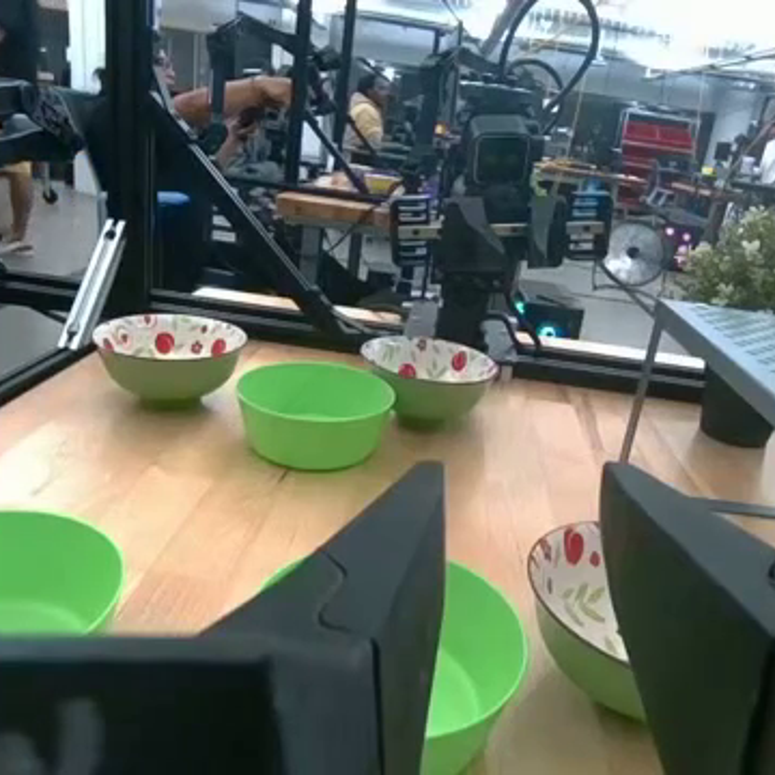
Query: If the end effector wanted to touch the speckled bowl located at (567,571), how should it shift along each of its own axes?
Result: Right 1.9 in, down 6.0 in, forward 7.8 in.
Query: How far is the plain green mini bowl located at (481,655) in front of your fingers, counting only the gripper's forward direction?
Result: Roughly 6.1 in.
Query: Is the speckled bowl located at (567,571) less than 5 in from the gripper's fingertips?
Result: No.
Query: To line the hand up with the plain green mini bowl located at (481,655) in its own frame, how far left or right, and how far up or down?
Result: Right 0.1 in, down 6.6 in.
